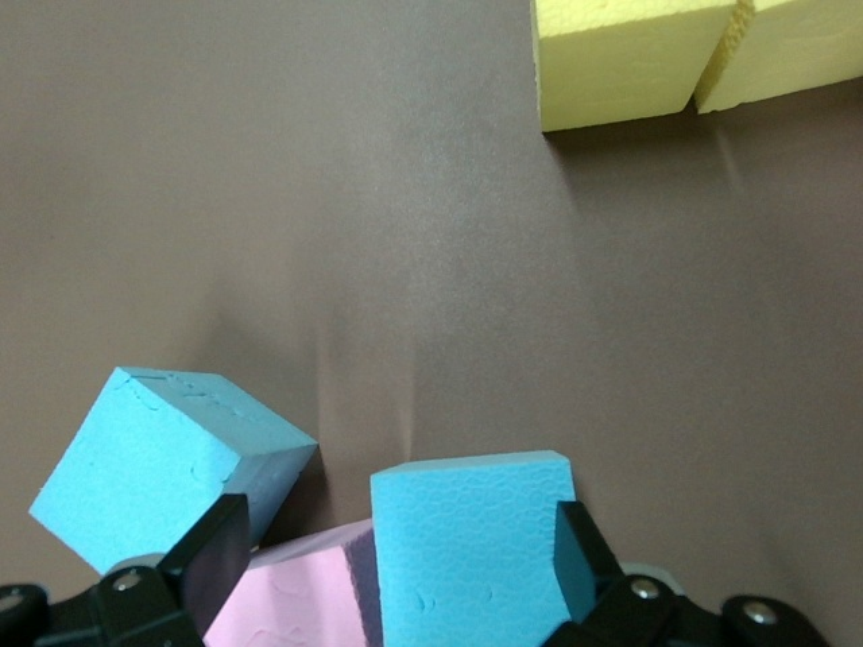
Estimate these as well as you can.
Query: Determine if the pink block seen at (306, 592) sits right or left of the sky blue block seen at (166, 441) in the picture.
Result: Right
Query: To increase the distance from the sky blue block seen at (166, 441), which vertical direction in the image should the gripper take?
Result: Down
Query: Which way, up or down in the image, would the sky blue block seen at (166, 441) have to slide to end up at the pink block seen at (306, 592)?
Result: Down
